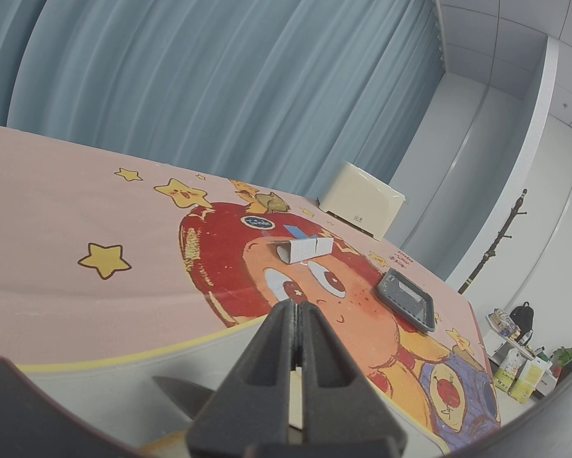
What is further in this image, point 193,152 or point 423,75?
point 423,75

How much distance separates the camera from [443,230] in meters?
2.281

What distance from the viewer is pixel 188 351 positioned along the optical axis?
0.376ft

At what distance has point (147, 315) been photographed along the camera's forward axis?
12.0 cm

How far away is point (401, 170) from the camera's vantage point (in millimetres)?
2573

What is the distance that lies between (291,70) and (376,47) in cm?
79.1

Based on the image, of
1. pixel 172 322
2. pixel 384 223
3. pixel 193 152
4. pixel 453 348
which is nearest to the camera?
pixel 172 322

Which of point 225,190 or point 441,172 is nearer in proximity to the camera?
point 225,190

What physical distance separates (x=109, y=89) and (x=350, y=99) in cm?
136.4

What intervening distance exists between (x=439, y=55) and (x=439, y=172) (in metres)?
1.513

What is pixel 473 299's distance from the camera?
192.9 centimetres

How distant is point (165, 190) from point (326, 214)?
44.8 cm

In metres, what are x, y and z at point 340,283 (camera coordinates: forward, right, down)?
(0.292, 0.075, 0.077)

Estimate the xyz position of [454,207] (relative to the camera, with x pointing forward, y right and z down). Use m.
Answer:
(2.189, 2.060, -0.194)

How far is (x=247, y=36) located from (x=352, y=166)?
2.298 ft

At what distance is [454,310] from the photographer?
0.409 metres

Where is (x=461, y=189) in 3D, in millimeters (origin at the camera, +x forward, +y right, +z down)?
(2117, 2150, -408)

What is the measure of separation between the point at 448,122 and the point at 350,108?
6.353 feet

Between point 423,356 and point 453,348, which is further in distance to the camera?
point 453,348

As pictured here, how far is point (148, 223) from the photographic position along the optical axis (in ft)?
0.635

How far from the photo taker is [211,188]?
0.350m

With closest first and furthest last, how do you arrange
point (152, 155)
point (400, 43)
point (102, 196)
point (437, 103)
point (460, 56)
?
point (102, 196), point (152, 155), point (400, 43), point (460, 56), point (437, 103)

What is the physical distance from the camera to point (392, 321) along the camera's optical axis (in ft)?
0.856
